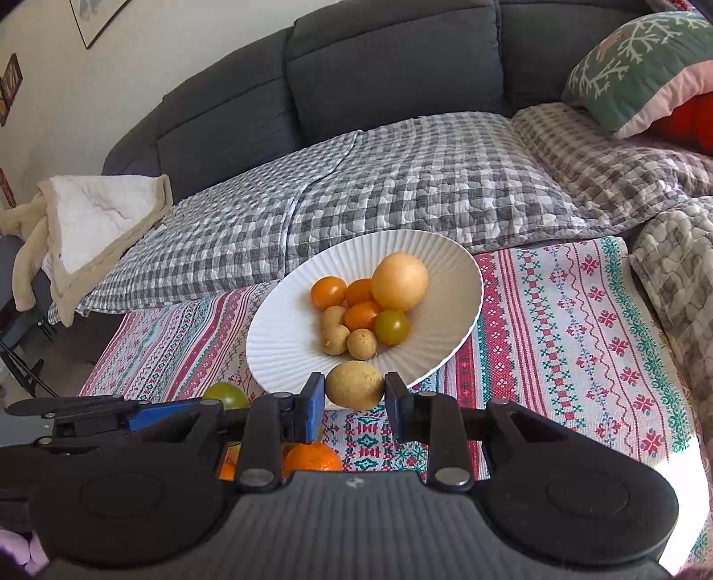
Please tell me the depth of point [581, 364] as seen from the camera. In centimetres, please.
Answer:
19.2 cm
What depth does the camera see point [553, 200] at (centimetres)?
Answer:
28.3 cm
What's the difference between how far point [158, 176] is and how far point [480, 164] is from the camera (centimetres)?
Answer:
63.6 cm
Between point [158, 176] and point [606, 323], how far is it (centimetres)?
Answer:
130.5 cm
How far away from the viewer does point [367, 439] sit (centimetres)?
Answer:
21.5 cm
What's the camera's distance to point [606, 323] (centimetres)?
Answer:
20.4 cm
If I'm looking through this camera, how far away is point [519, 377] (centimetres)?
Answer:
20.8 cm
